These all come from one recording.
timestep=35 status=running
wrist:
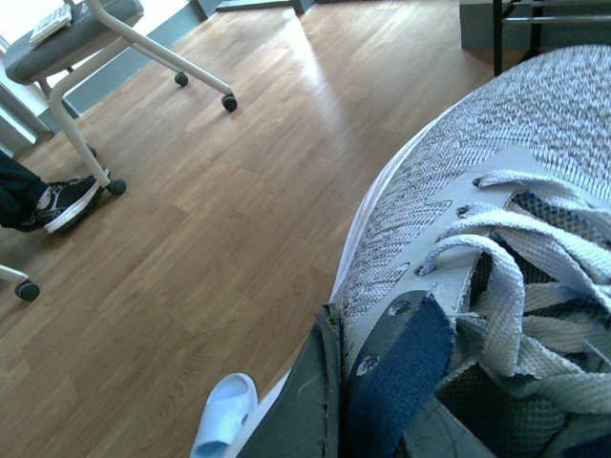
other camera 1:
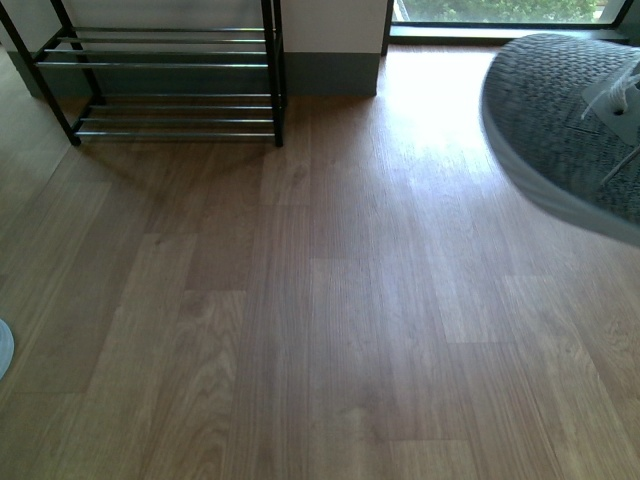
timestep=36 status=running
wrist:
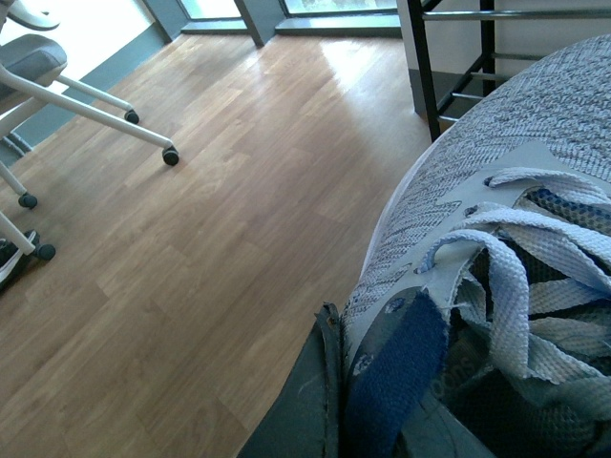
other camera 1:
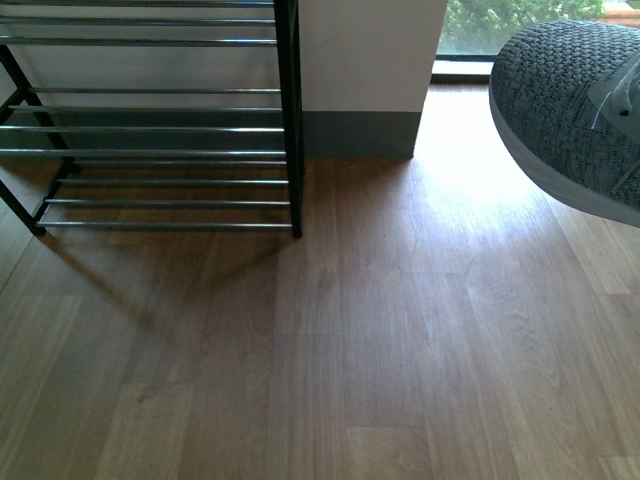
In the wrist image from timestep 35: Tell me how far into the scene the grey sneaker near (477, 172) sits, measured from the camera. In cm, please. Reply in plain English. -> Roughly 11.6 cm.
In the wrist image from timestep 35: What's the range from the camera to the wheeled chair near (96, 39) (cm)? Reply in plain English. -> I'd say 94.0 cm.
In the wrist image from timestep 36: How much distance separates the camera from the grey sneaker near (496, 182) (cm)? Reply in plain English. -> That's 10.5 cm.
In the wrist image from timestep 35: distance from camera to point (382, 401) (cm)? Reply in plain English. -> 6.1 cm, roughly.
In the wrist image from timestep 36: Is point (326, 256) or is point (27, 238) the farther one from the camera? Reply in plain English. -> Point (27, 238) is further away.
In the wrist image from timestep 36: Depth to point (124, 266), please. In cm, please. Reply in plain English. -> Around 99.2 cm.
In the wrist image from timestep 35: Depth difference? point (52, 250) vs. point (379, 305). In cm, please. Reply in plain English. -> Depth difference is 109.4 cm.
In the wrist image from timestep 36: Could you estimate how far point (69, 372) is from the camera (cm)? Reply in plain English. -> Close to 83.1 cm.
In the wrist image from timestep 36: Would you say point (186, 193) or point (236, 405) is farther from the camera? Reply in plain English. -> I'd go with point (186, 193).
